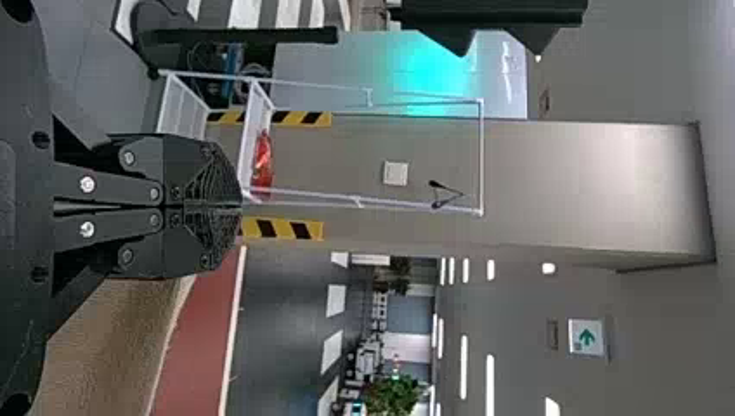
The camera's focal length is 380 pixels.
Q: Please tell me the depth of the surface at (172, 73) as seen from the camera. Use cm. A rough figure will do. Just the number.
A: 178
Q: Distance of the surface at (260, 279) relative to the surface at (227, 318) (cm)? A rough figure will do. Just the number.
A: 67
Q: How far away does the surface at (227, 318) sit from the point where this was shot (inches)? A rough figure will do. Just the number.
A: 109
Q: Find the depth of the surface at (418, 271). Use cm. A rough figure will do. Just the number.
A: 1553
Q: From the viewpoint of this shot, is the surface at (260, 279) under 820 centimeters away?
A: Yes
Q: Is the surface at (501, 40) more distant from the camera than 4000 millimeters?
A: No
